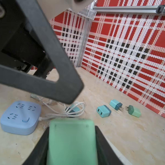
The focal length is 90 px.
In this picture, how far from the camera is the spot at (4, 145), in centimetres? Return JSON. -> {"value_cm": 20.6}
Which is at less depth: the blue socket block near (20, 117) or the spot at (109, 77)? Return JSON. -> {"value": "blue socket block near (20, 117)"}
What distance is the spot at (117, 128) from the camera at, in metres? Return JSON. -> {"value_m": 0.377}
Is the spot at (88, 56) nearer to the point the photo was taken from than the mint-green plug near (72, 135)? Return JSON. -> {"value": false}
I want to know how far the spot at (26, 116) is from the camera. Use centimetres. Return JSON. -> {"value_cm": 25.7}
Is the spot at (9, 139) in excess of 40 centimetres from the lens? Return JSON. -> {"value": false}
